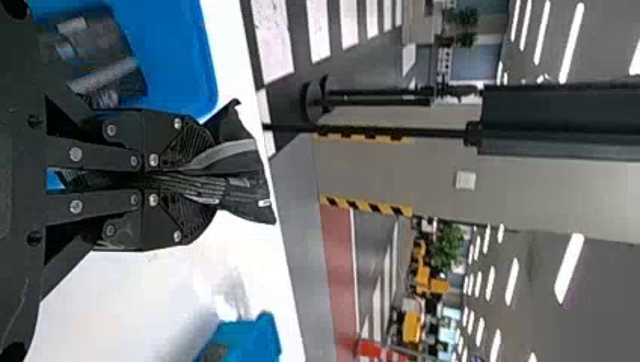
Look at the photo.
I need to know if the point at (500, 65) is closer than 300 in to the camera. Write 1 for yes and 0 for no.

0

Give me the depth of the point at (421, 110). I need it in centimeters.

264.9 cm from the camera.

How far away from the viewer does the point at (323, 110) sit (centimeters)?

The depth is 277.3 cm.

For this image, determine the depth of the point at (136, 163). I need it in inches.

6.4 in from the camera.

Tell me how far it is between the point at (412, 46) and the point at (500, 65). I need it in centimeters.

It's about 519.0 cm.

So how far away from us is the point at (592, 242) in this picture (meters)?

Roughly 3.683 m from the viewpoint.

